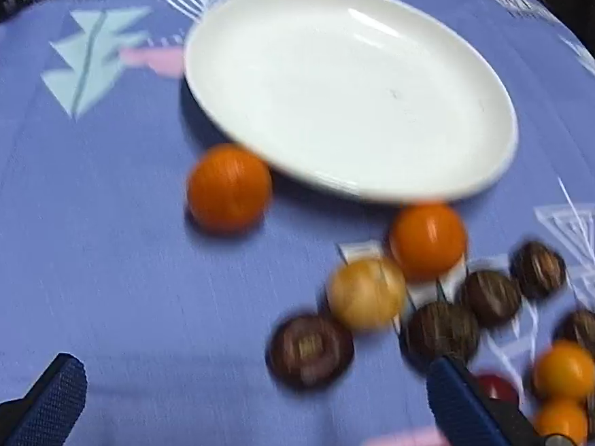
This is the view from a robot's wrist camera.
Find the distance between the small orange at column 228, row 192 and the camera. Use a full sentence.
From where the picture was taken, the small orange at column 228, row 192 is about 21.1 cm away.
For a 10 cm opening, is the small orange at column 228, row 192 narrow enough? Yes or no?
Yes.
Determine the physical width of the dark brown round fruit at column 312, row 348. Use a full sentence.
Edge to edge, the dark brown round fruit at column 312, row 348 spans 3.9 cm.
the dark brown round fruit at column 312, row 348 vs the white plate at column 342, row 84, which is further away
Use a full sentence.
Out of the dark brown round fruit at column 312, row 348 and the white plate at column 342, row 84, the one further from the camera is the white plate.
